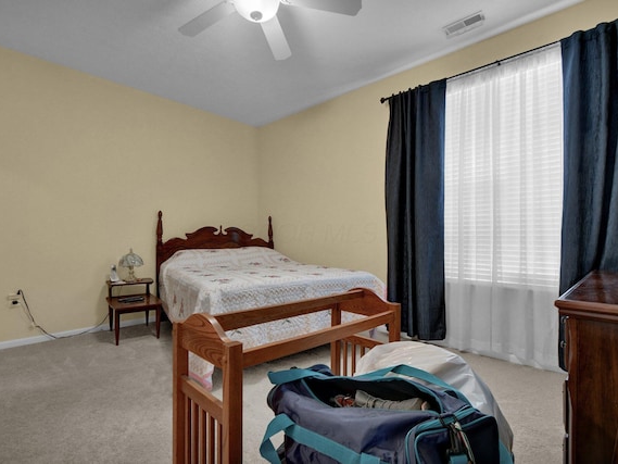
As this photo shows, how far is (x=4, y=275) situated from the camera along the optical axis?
3050mm

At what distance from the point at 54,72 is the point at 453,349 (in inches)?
180

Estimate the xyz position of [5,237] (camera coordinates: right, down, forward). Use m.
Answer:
(-2.74, 0.05, 3.06)

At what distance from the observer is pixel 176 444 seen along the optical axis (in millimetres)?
1206

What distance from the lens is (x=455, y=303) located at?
9.90 ft

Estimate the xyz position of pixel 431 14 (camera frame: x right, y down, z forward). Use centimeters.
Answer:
(91, -161, 253)

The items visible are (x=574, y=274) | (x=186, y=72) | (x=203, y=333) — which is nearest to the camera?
(x=203, y=333)

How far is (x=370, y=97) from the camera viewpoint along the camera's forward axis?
3.66 meters

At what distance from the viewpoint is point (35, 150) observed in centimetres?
321

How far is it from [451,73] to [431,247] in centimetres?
157

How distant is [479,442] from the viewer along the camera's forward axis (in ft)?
2.34

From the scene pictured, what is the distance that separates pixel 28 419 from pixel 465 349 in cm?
309

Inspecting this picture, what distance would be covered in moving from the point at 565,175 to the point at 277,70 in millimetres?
2629

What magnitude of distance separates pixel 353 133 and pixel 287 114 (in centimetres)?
122

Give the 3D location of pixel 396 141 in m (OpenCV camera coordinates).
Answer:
(0.86, -0.88, 3.31)

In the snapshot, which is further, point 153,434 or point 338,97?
point 338,97

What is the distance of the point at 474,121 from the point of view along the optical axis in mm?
2915

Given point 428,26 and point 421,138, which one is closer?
point 428,26

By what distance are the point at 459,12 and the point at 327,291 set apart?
2352 millimetres

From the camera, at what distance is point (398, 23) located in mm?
2628

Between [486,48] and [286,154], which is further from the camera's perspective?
[286,154]

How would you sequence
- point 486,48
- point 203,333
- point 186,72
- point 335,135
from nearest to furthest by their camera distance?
point 203,333 < point 486,48 < point 186,72 < point 335,135

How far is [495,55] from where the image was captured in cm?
279
